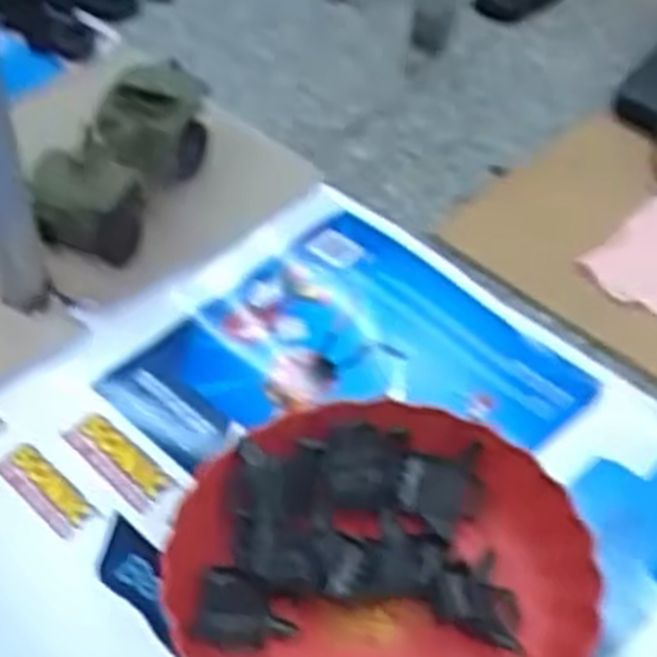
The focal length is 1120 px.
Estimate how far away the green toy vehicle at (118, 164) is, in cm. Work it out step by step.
Edges: (189, 71), (54, 247)
True size ≈ 17.2 cm
Apparent size = √((189 − 54)² + (247 − 71)²) = 222 px
Depth = focal length × true size / apparent size = 1120 × 17.2 / 222 = 86.8 cm
